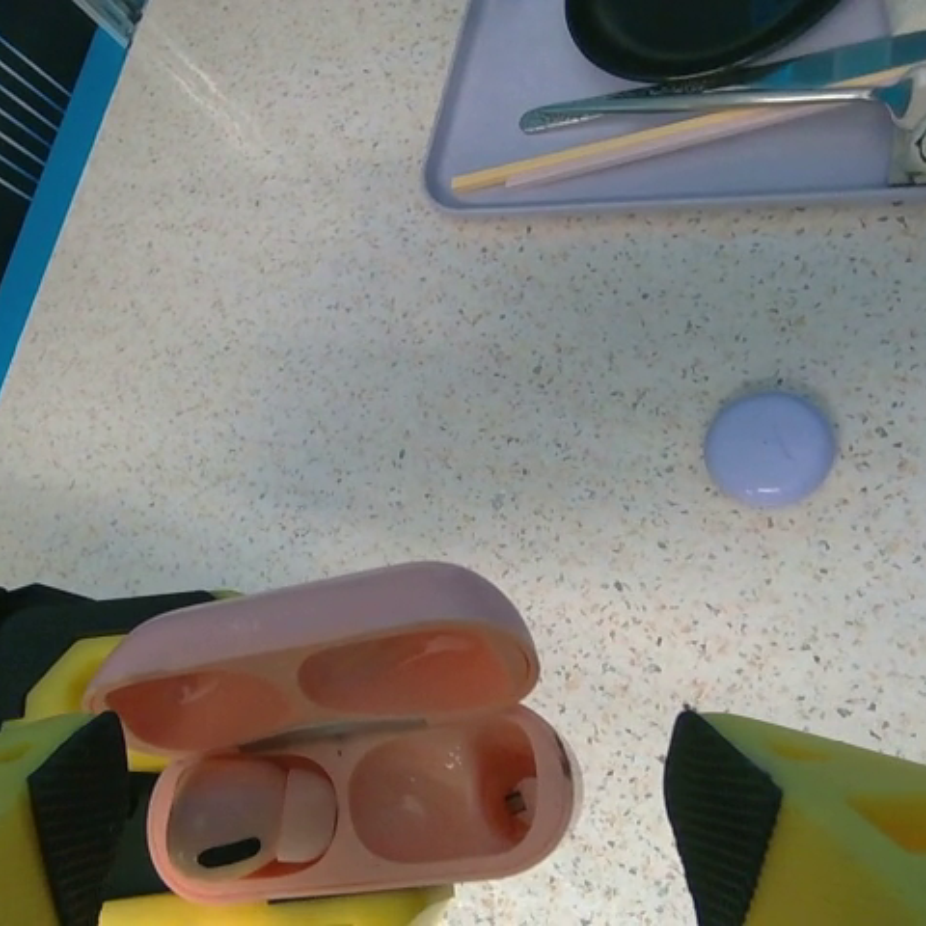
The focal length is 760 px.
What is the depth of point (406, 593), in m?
0.09
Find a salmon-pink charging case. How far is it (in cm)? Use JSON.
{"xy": [361, 801], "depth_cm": 9.9}
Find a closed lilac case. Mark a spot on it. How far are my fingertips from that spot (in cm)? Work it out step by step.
Where the fingertips would meet: at (394, 751), depth ≈ 9.3 cm
Closed lilac case: at (766, 448), depth ≈ 30.7 cm
Forward = object depth - fingertip depth = 30.7 - 9.3 = 21.4 cm
Right of the fingertips ≈ 15.6 cm
Down from the fingertips ≈ -4.4 cm
Distance = √(forward² + right² + down²) = √(21.4² + 15.6² + (-4.4)²) = 26.8 cm
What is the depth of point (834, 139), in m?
0.34
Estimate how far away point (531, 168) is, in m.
0.41
